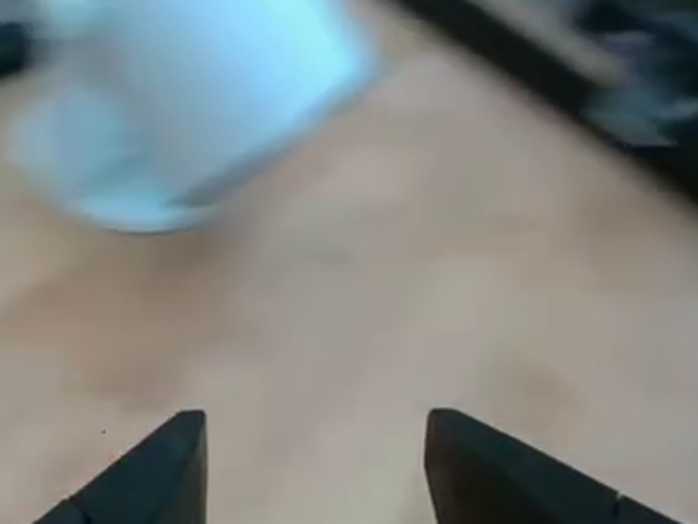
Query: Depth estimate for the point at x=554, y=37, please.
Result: The estimated depth of the point at x=554, y=37 from the camera is 27 inches.
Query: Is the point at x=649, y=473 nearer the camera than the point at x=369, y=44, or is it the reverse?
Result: Comparing the point at x=649, y=473 and the point at x=369, y=44, the smaller distance from the camera belongs to the point at x=649, y=473.
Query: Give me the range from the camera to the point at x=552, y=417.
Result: The estimated depth of the point at x=552, y=417 from the camera is 15 inches.
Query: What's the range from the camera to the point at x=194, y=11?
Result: The camera is separated from the point at x=194, y=11 by 10 inches.
